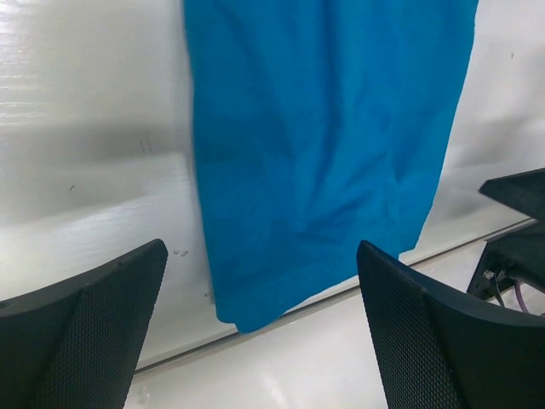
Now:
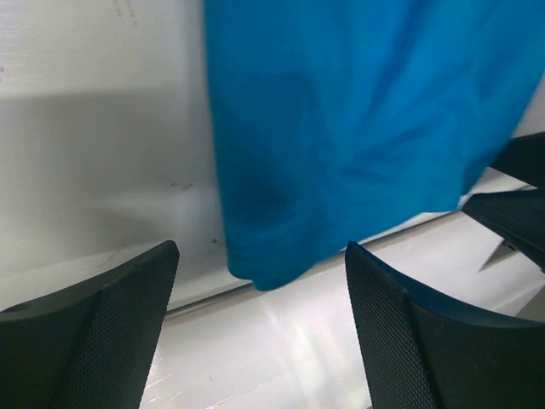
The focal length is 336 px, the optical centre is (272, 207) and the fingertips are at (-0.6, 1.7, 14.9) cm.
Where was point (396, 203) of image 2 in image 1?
[345, 258]
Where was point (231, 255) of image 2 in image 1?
[218, 301]
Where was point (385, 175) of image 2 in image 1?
[333, 237]
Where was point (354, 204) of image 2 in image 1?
[312, 260]
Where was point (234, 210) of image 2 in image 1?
[219, 262]
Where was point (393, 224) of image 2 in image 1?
[344, 278]
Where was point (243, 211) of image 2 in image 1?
[226, 263]
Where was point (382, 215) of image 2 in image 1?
[335, 268]
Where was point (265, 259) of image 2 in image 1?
[243, 307]
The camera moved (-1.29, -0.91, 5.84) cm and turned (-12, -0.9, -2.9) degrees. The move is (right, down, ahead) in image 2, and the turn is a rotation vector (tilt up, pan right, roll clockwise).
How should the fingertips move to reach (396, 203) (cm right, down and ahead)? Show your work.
Match in image 1: (345, 258)
Lens distortion: small
With the camera's turn undone = (345, 258) rotated by (12, 0.9, 2.9) degrees = (349, 191)
Shift in x = 349 - 396 = -47 px
Pixels from centre = 349 - 272 = 77 px
Depth = (focal length × move right - pixels from centre × move ahead) / shift = (336 × (-1.29) - 77 × 5.84) / (-47) = (-433.44 - 449.68) / (-47) = -883.12 / (-47) = 18.8 cm
Right of the camera = (x - centre x) × depth / focal length = (396 - 272) × 18.8 / 336 = 6.9 cm
Down from the camera = (y - centre y) × depth / focal length = (203 - 207) × 18.8 / 336 = -0.2 cm
From the fingertips = (right, down, depth) - fingertips = (6.9, -0.2, 18.8) - (-0.6, 1.7, 14.9) = (7.5, -1.9, 3.9) cm
Is that point where the fingertips would close? no
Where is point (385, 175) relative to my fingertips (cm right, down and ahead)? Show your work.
Match in image 1: (333, 237)
Lens distortion: small
With the camera's turn undone = (333, 237) rotated by (12, 0.9, 2.9) degrees = (339, 170)
Shift in x = 339 - 385 = -46 px
Pixels from centre = 339 - 272 = 67 px
Depth = (focal length × move right - pixels from centre × move ahead) / shift = (336 × (-1.29) - 67 × 5.84) / (-46) = (-433.44 - 391.28) / (-46) = -824.72 / (-46) = 17.9 cm
Right of the camera = (x - centre x) × depth / focal length = (385 - 272) × 17.9 / 336 = 6.0 cm
Down from the camera = (y - centre y) × depth / focal length = (175 - 207) × 17.9 / 336 = -1.7 cm
From the fingertips = (right, down, depth) - fingertips = (6.0, -1.7, 17.9) - (-0.6, 1.7, 14.9) = (6.6, -3.4, 3.0) cm
Is that point where the fingertips would close? no
